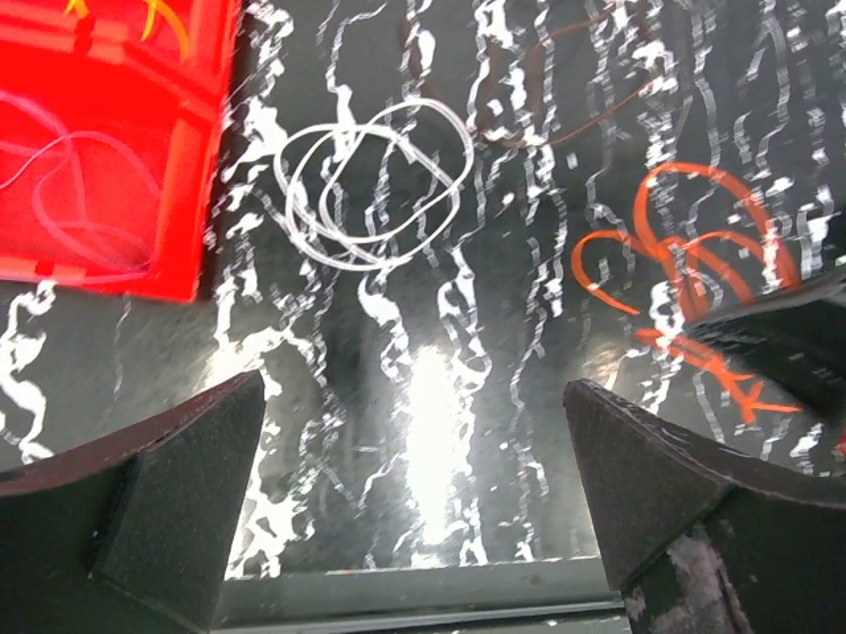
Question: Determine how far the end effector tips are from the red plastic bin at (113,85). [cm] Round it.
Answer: ~25 centimeters.

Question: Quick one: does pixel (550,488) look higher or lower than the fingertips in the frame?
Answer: Lower.

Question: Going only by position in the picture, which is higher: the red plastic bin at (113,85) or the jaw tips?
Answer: The red plastic bin at (113,85).

